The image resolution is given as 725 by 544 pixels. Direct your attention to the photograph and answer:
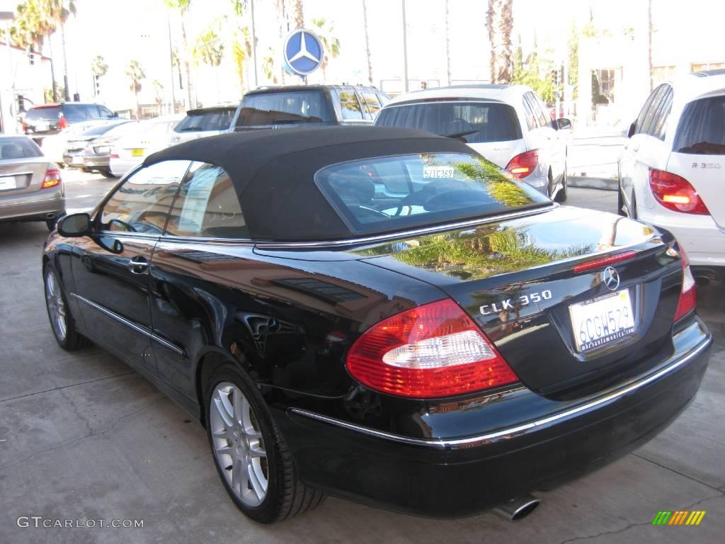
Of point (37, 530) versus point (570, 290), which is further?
point (37, 530)

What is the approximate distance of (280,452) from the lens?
2.84 m

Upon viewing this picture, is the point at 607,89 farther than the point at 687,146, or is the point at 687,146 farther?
the point at 607,89

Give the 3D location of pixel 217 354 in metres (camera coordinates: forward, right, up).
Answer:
(3.17, -0.60, -0.34)

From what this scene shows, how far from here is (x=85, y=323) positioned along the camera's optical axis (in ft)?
16.1

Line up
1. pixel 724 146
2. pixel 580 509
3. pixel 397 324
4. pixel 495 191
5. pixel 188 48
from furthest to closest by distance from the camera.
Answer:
pixel 188 48 → pixel 724 146 → pixel 495 191 → pixel 580 509 → pixel 397 324

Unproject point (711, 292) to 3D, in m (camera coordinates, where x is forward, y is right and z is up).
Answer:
(6.39, 2.92, -0.17)

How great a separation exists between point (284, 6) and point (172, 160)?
52.6 feet

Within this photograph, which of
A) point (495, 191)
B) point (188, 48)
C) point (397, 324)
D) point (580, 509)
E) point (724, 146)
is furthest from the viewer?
point (188, 48)

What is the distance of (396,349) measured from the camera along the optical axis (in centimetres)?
244

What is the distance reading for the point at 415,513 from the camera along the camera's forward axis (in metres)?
2.47

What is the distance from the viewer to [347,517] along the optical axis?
10.4 ft

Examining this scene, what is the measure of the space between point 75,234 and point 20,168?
20.8ft

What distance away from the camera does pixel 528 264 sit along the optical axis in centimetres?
267

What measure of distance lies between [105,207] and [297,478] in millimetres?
2630

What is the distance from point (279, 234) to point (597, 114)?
49.7 m

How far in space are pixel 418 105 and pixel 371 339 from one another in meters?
6.45

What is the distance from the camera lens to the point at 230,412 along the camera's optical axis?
10.5 ft

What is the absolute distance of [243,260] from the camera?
3.15 m

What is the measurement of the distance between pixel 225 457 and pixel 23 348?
3.05 meters

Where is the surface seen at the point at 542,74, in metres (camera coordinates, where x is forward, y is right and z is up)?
(78.06, 18.39, 20.13)

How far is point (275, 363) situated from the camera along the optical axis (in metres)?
2.79

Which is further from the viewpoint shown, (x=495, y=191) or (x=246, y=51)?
(x=246, y=51)
